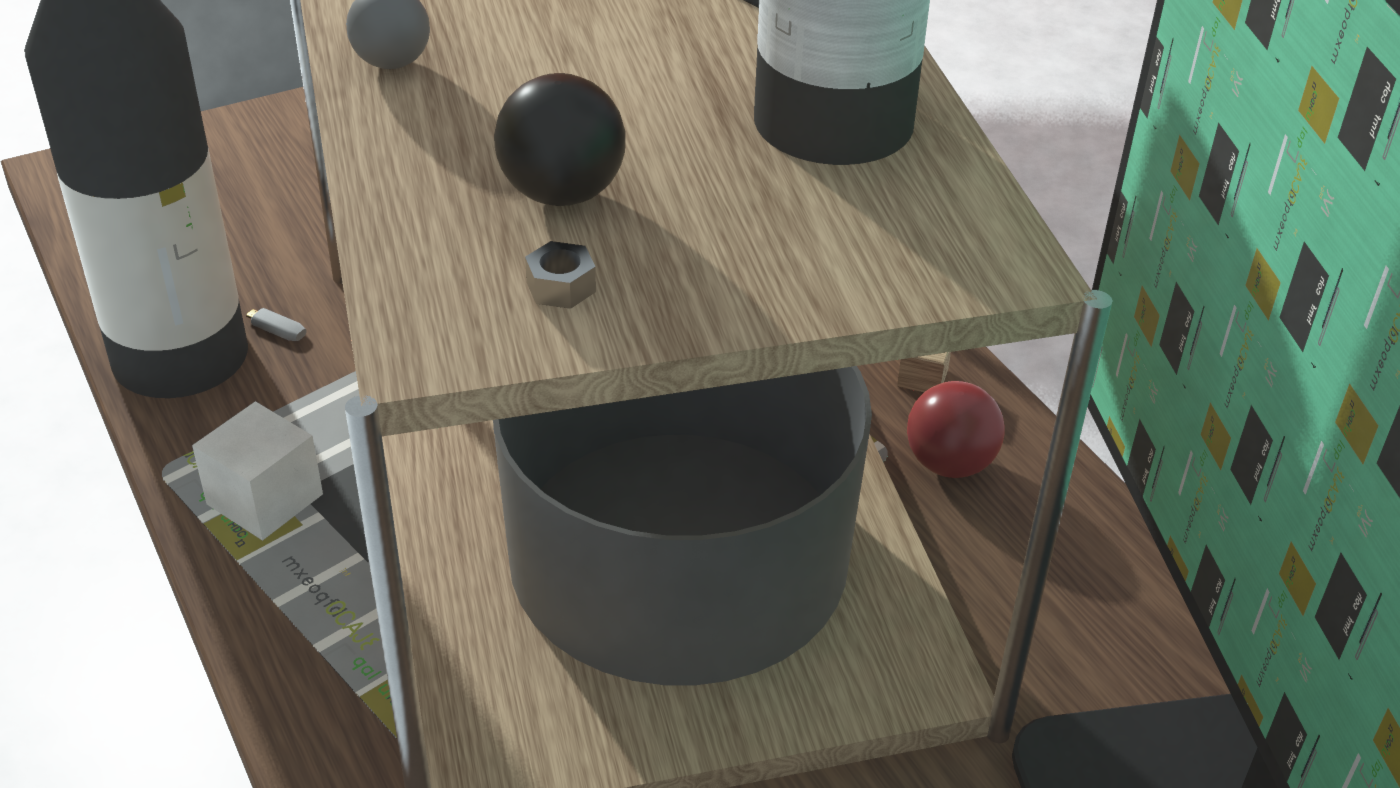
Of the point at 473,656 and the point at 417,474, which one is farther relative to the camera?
the point at 417,474

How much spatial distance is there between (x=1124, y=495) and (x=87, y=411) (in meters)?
1.399

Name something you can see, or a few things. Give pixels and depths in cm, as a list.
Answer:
- ball (388,31): 79.5 cm
- pot (687,488): 99.7 cm

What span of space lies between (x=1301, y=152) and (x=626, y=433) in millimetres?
462

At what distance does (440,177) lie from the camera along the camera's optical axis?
754 millimetres

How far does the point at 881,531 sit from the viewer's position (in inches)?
38.60

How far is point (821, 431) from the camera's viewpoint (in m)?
0.970

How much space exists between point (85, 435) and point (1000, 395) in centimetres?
127.9

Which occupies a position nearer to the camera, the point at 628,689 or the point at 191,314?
the point at 628,689

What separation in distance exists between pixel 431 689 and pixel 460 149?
293 mm

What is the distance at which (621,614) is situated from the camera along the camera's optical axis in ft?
2.819

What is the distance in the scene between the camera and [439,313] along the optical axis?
682 mm

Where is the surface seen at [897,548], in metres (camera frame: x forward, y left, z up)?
(0.971, -0.114, -0.089)

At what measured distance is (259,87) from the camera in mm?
2474

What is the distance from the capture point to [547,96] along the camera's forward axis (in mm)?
704

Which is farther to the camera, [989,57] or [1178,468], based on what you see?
[989,57]

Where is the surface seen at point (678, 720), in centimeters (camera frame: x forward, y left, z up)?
(87.5, 1.1, -17.0)

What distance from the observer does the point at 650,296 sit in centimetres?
69.4
